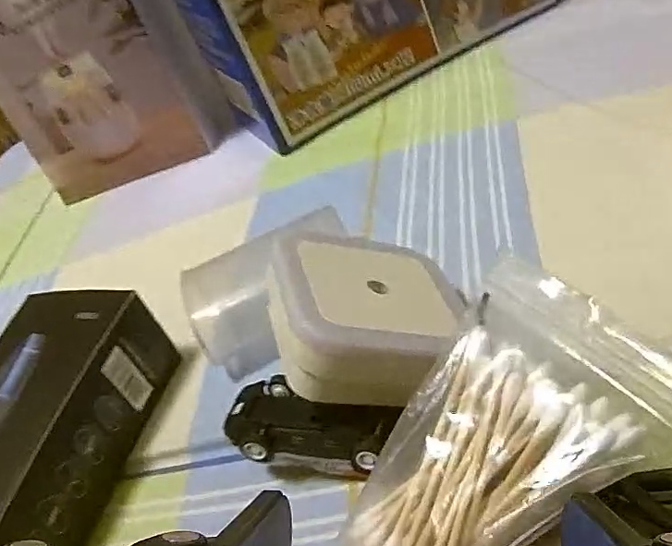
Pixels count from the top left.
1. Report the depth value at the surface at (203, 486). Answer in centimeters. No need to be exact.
approx. 24 centimeters
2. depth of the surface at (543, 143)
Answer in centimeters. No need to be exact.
approx. 32 centimeters
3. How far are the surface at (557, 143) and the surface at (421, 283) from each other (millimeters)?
approx. 127 millimeters
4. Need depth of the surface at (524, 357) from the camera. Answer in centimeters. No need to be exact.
approx. 17 centimeters
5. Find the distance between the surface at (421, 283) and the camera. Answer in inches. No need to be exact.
approx. 9 inches
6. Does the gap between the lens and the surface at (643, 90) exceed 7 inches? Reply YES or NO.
YES
